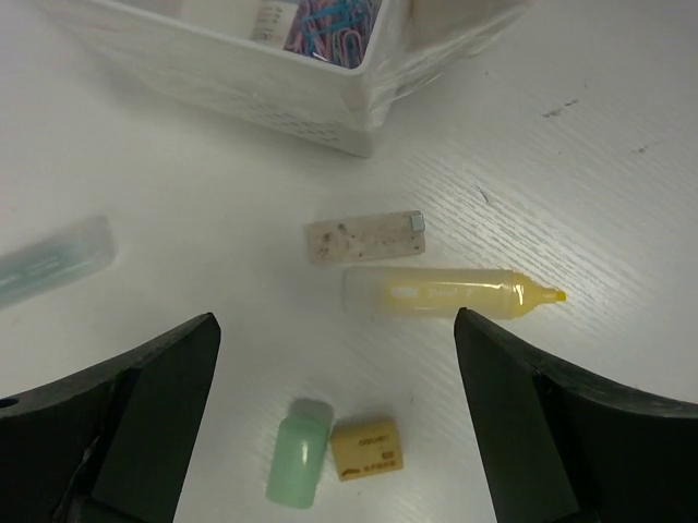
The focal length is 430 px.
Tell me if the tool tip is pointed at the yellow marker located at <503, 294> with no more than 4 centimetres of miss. no
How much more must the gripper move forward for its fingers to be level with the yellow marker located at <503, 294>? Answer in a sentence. Looking down the gripper's axis, the fingertips are behind the yellow marker located at <503, 294> by 3.6 centimetres.
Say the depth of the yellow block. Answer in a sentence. The yellow block sits 20.7 centimetres from the camera.
